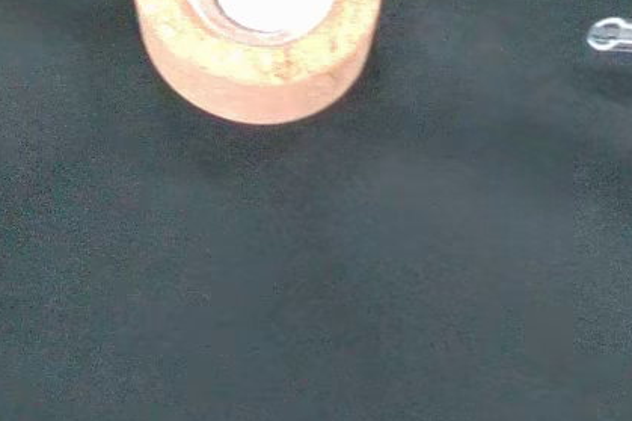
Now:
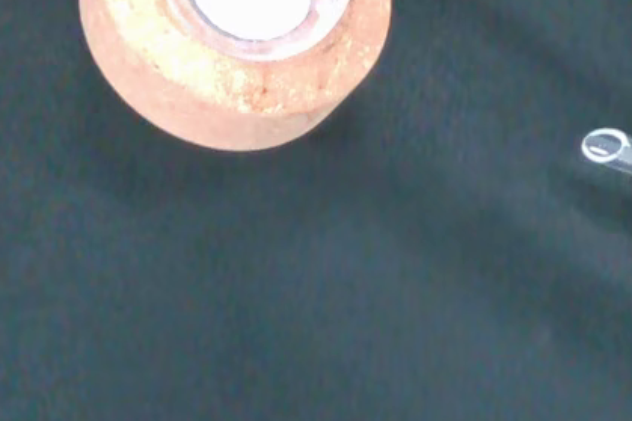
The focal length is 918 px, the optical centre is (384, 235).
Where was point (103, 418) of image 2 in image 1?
[232, 345]
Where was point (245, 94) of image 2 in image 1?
[274, 70]
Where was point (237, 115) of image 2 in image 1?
[274, 88]
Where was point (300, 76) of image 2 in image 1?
[314, 44]
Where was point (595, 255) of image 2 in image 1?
[626, 132]
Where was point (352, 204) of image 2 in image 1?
[394, 141]
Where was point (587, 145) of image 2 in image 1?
[592, 38]
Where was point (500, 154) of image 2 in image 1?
[517, 68]
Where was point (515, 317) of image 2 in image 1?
[561, 200]
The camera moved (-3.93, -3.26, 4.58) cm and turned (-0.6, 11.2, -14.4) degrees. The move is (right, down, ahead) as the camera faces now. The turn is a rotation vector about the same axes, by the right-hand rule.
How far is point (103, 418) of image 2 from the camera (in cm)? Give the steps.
Match in image 1: (232, 345)
Lens distortion: small
Without the rotation = (232, 345) rotated by (0.6, -11.2, 14.4) degrees = (18, 274)
Shift in y = 274 - 418 = -144 px
Pixels from centre = 274 - 235 = 39 px
Depth = (focal length · move down - pixels from centre · move ahead) / shift = (918 · (-3.26) - 39 · 4.58) / (-144) = (-2992.68 - 178.62) / (-144) = -3171.3 / (-144) = 22.0 cm
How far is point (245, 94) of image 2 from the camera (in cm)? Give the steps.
Match in image 1: (274, 70)
Lens distortion: small
Without the rotation = (274, 70) rotated by (0.6, -11.2, 14.4) degrees = (135, 7)
Shift in x = 135 - 245 = -110 px
Pixels from centre = 135 - 384 = -249 px
Depth = (focal length · move right - pixels from centre · move ahead) / shift = (918 · (-3.93) - (-249) · 4.58) / (-110) = (-3607.74 - (-1140.42)) / (-110) = -2467.32 / (-110) = 22.4 cm
